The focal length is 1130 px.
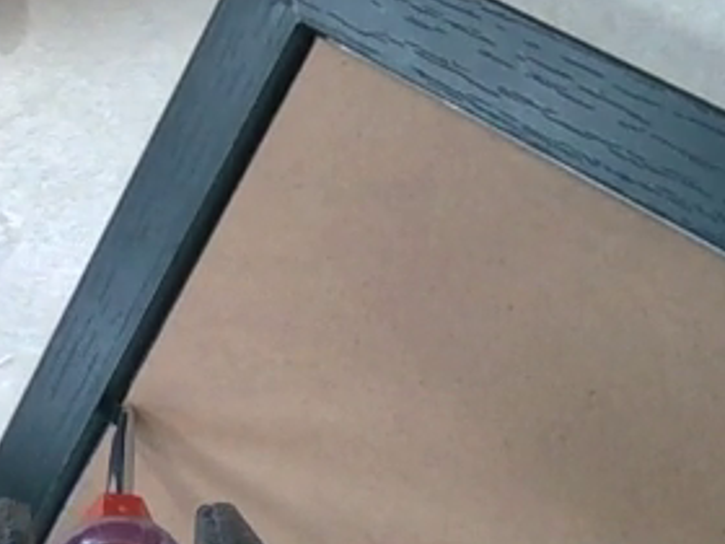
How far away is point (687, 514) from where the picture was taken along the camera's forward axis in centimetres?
20.7

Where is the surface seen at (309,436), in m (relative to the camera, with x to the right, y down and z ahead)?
(-0.011, 0.033, 0.229)

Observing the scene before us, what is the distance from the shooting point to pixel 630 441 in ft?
0.69

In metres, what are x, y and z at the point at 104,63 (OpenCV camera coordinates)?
(-0.060, -0.048, 0.260)

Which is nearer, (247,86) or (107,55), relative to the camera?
(247,86)

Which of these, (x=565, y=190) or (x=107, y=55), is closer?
(x=565, y=190)

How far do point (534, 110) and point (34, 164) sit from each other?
12.1cm

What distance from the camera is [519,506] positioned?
0.709 ft

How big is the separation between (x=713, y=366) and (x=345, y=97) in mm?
84

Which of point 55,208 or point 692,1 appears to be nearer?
point 692,1

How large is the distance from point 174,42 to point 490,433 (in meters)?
0.11

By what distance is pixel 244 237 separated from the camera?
23.4 cm

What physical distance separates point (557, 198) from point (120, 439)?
100mm

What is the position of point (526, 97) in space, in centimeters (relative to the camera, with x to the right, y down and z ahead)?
(2.7, -2.9, 20.9)

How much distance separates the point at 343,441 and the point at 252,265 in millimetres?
41

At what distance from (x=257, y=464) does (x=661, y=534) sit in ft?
0.26

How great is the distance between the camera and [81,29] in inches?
10.35

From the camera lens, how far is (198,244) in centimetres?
23.5

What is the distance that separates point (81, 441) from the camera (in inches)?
9.44

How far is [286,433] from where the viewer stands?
23.1 cm

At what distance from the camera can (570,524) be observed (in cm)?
21.3
